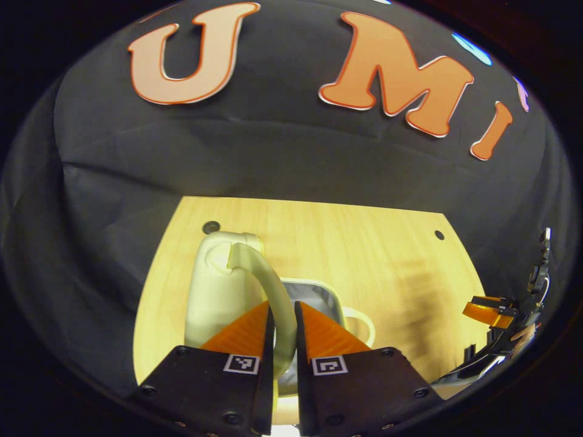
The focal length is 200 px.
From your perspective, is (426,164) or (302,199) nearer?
(426,164)

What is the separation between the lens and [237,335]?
8.8 cm

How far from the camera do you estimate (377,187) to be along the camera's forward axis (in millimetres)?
611

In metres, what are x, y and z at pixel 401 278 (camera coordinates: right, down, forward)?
(0.340, 0.207, 0.506)

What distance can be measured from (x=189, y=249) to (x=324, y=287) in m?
0.391

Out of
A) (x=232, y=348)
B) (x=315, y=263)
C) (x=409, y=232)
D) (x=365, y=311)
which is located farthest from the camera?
(x=409, y=232)

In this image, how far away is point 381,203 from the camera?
2.267 ft

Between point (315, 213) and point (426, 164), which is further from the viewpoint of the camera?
point (315, 213)

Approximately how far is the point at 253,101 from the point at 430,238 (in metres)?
0.815

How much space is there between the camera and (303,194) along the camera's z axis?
64.9cm

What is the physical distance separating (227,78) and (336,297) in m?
0.580

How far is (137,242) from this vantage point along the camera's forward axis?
637mm

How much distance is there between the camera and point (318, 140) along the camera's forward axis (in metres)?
0.461

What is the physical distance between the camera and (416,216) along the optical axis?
0.742m

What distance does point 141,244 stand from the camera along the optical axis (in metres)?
0.656

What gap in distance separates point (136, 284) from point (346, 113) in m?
1.193

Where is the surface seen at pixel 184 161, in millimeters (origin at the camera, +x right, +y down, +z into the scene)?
(-310, -192, 485)

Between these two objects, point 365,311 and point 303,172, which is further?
point 303,172

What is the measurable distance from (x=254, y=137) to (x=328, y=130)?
0.613ft

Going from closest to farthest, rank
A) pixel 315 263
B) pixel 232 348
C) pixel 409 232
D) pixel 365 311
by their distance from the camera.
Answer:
pixel 232 348 → pixel 365 311 → pixel 315 263 → pixel 409 232

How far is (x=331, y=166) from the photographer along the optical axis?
0.539 m

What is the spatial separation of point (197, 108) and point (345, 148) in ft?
1.285

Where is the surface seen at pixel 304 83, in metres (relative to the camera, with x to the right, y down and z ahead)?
(0.031, -0.325, 0.317)
